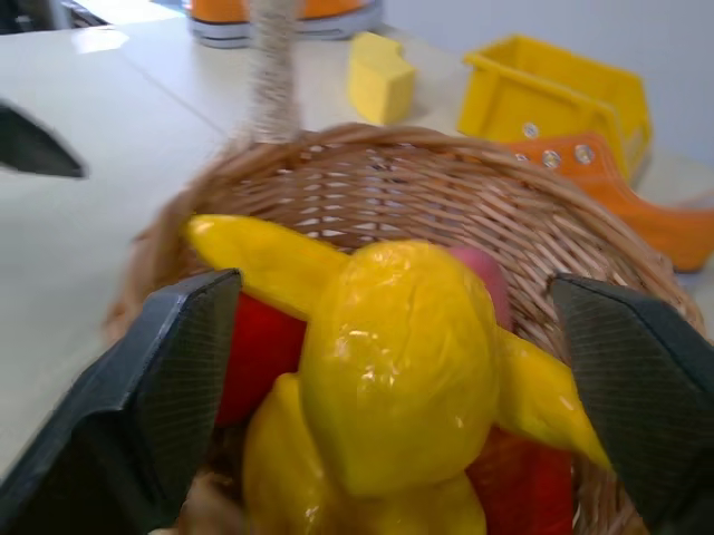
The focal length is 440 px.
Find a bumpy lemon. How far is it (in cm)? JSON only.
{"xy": [399, 361], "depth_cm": 9.9}
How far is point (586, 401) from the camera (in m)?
0.086
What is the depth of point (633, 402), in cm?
7.2
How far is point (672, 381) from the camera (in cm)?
6.3
